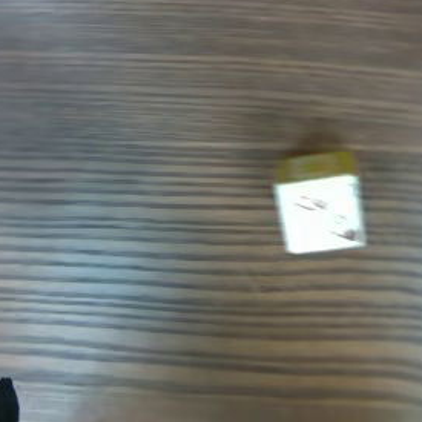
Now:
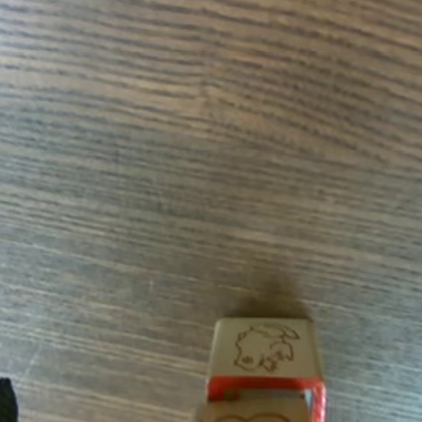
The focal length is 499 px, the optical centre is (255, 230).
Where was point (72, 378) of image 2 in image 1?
[377, 58]
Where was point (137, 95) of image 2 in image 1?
out of view
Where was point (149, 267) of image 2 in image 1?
out of view
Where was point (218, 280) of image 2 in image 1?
out of view
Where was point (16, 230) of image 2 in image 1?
out of view
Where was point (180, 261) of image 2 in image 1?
out of view
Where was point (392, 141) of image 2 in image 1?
out of view
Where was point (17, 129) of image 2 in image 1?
out of view
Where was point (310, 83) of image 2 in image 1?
out of view
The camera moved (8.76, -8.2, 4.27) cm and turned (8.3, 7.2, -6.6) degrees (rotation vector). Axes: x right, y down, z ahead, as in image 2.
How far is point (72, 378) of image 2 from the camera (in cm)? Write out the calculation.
Match in image 1: (377, 58)
Lens distortion: small
Corrected for the turn = (377, 58) rotated by (-8.3, -7.2, 6.6) degrees = (323, 149)
Parallax in x = 323 - 72 = 251 px
Pixels from centre = 323 - 255 = 68 px
Depth = (focal length × move right - pixels from centre × move ahead) / parallax = (499 × 8.76 - 68 × 4.27) / 251 = (4371.24 - 290.36) / 251 = 4080.88 / 251 = 16.3 cm
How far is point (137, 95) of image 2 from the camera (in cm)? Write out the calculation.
Match in image 1: out of view, so can't triangulate
Estimated depth ≈ 13.3 cm
